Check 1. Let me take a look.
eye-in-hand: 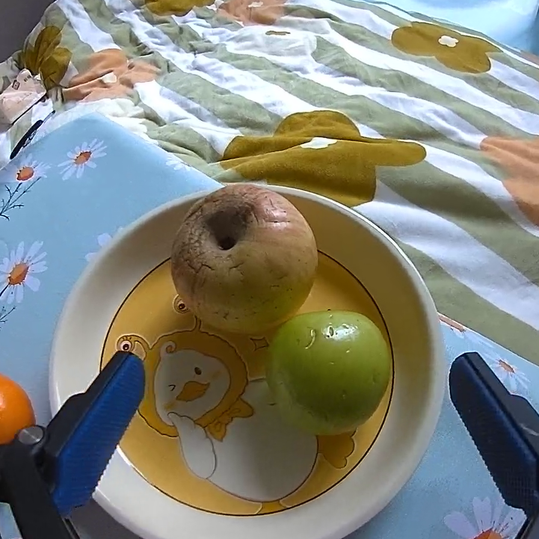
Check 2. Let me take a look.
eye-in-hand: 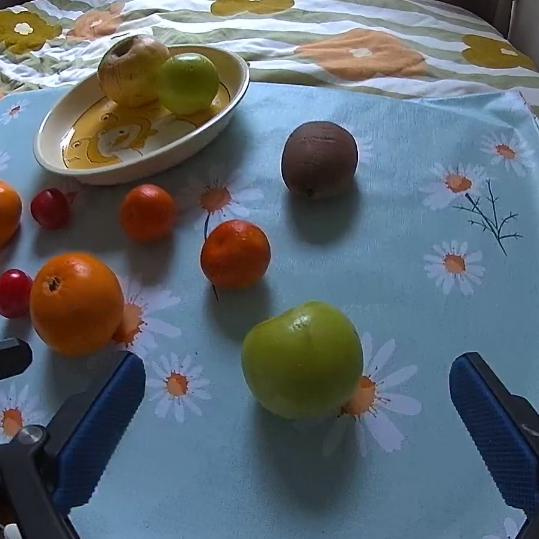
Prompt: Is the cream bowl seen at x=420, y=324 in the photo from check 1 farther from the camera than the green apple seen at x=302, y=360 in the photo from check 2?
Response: Yes.

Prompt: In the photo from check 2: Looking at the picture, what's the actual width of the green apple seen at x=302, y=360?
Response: 5.0cm.

